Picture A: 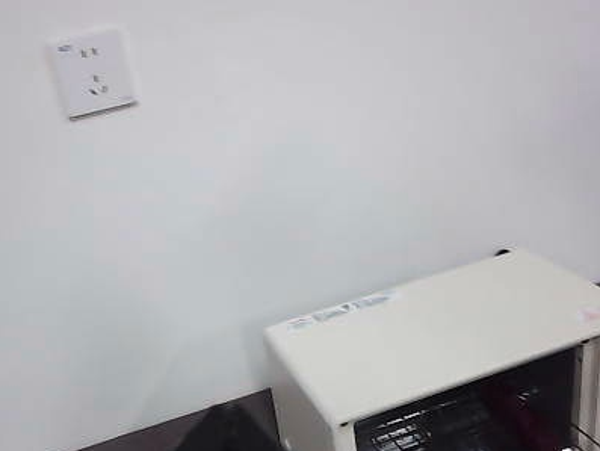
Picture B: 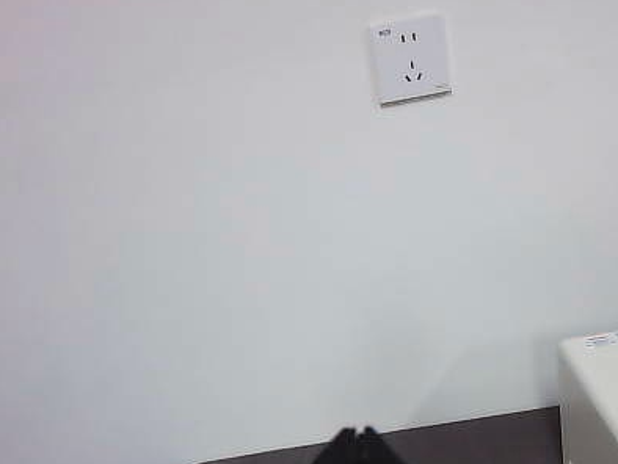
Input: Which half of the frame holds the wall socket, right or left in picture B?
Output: right
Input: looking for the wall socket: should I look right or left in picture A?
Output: left
